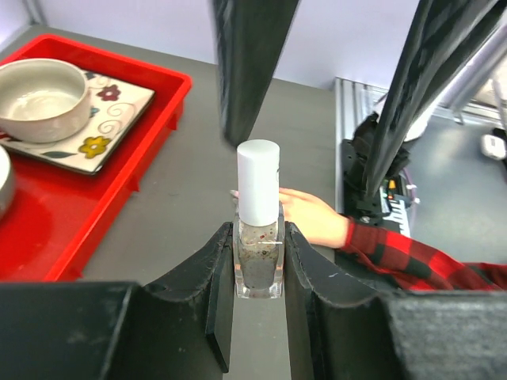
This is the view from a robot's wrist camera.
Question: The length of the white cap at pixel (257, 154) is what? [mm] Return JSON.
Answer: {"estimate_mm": 33}

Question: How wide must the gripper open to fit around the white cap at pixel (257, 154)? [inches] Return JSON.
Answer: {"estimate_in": 0.6}

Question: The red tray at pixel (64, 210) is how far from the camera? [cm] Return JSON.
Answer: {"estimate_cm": 44.7}

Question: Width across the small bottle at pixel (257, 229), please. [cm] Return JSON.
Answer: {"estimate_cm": 1.9}

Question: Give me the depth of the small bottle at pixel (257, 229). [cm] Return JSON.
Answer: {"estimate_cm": 12.0}

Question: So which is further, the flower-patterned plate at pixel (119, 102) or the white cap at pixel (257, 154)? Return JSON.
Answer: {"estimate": "flower-patterned plate"}

